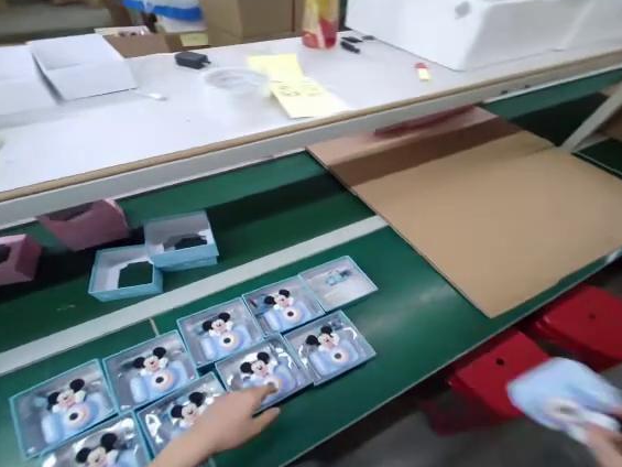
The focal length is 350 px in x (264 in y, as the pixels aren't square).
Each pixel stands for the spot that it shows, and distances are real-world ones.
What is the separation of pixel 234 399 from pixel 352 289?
0.36 m

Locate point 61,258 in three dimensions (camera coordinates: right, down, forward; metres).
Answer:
(-0.647, 0.082, 0.907)

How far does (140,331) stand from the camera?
0.74m

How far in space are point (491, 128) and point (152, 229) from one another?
1.23 meters

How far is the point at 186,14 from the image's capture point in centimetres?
227.0

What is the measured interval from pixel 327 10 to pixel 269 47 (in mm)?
144

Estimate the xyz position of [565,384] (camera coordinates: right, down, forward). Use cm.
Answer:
(26.8, 20.7, 38.2)

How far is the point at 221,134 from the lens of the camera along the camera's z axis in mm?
468

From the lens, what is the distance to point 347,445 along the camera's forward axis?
1280 millimetres

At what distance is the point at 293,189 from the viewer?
1.04 metres

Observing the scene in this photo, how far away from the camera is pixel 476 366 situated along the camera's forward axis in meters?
1.02

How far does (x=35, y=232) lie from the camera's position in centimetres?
79.7

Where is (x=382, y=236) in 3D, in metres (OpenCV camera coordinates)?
(0.179, 0.006, 0.872)

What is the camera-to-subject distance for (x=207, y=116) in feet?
1.58

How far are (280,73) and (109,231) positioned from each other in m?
0.65

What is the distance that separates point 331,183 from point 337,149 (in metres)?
0.18

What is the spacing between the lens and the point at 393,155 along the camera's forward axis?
115.1 cm
